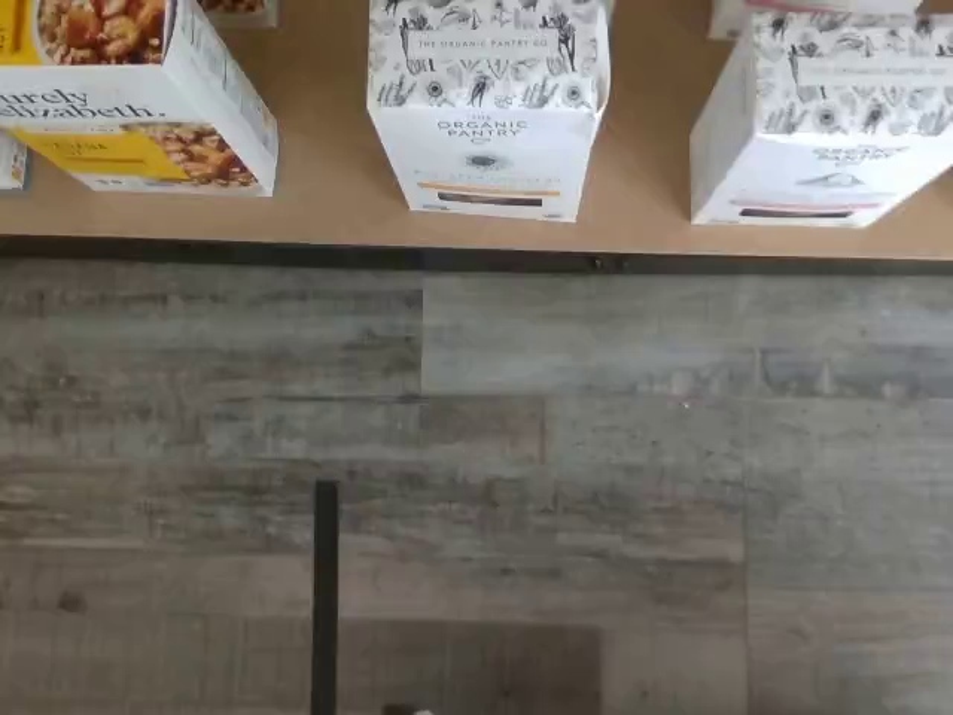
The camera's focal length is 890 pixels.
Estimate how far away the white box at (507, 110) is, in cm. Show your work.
True size: about 12.0 cm
Edge pixels: (370, 110), (602, 110)
Size in pixels = 602 - 370 = 232 px
Distance from the camera = focal length * true size / size in pixels = 890 * 12.0 / 232 = 46.0 cm
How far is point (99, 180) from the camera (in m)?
0.622
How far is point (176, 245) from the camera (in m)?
0.674
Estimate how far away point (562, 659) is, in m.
0.672
